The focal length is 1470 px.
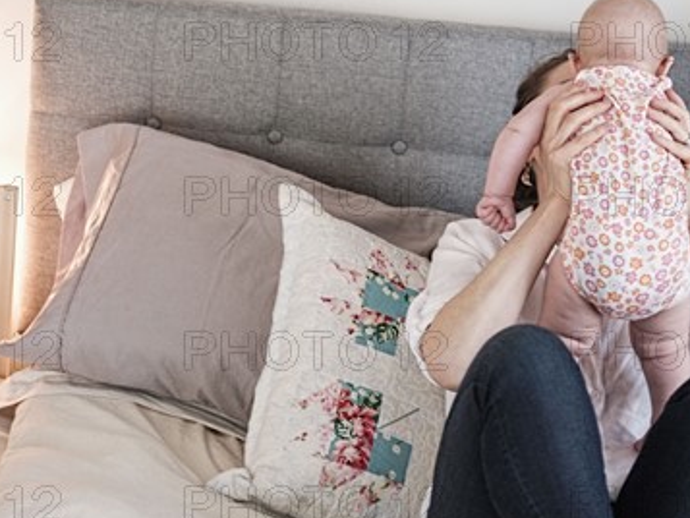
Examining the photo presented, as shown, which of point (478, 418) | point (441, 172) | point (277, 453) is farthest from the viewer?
point (441, 172)

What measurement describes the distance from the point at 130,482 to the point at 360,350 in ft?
1.29

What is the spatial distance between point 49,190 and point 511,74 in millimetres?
836

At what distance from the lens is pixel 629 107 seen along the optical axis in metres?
1.82

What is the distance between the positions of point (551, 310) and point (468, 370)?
205 millimetres

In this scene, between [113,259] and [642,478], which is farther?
[113,259]

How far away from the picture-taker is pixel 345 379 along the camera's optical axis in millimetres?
2129

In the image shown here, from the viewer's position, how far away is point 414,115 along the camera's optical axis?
8.42ft

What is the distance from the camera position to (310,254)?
2214mm

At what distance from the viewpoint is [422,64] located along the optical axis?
256 centimetres

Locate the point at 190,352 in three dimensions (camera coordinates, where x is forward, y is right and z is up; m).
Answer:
(2.29, -0.24, -0.15)

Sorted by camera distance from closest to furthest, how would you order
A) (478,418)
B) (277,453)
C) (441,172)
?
(478,418), (277,453), (441,172)

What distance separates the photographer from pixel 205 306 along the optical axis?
2298 millimetres

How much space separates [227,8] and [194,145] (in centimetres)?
29

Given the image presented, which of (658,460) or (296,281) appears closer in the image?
(658,460)

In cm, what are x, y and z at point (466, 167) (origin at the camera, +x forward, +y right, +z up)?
(257, 21, 16)

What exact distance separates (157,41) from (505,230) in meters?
0.83

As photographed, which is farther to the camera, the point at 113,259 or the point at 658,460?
the point at 113,259

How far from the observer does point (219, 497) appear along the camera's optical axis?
2.06 meters

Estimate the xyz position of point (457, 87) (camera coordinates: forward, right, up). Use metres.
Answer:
(2.55, 0.20, 0.30)

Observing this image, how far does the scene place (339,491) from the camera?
2053 millimetres

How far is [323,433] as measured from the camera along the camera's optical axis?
2.09m

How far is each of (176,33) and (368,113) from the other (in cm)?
36
